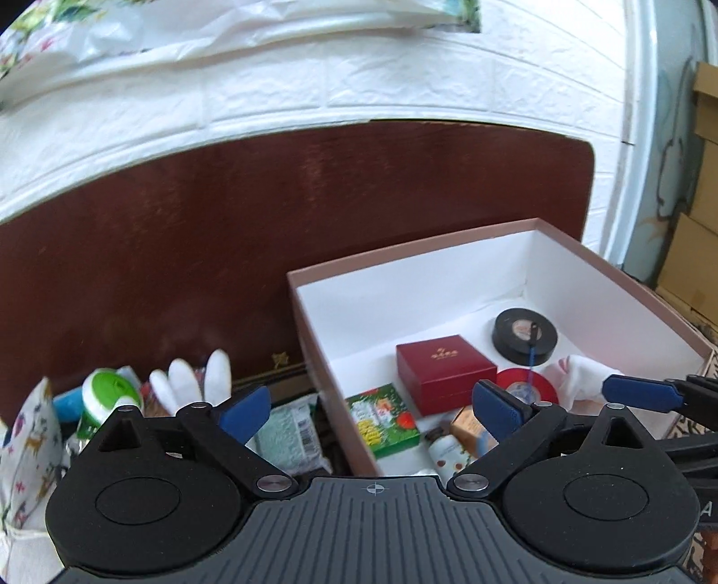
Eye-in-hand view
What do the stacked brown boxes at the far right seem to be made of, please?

Corrugated cardboard

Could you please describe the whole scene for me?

An open box with a white interior holds a number of small items, with more objects gathered to its left. A dark brown board stands behind them against a white brick-patterned wall, and cardboard boxes are stacked at the right. Black gripper parts with blue pads fill the bottom of the view.

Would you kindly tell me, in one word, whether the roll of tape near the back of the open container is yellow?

Black

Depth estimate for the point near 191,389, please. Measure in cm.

The depth at the point near 191,389 is 24.3 centimetres.

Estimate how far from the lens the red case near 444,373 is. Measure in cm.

The picture puts the red case near 444,373 at a depth of 26.7 centimetres.

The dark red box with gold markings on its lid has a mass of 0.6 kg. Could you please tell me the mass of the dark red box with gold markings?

The dark red box has a mass of 0.6 kg.

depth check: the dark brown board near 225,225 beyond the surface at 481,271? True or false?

false

